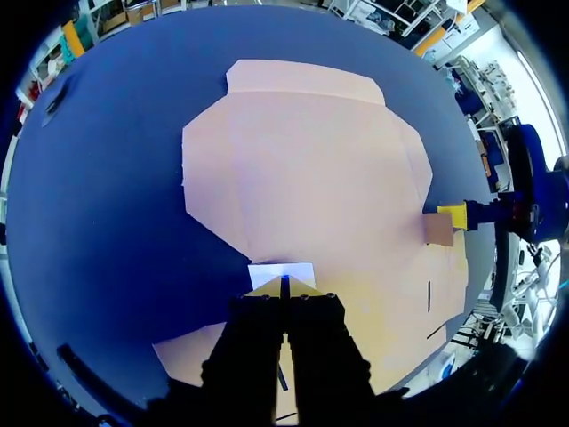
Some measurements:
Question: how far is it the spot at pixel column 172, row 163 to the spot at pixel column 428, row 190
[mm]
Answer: Roughly 264 millimeters

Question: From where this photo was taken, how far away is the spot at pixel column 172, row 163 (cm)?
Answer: Roughly 11.7 centimeters

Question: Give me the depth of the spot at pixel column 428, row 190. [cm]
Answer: Roughly 18.0 centimeters

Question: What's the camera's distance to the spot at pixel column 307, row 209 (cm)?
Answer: Roughly 13.6 centimeters

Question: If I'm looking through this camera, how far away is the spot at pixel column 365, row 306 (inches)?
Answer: Roughly 5.4 inches

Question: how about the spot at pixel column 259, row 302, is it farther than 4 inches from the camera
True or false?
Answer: False

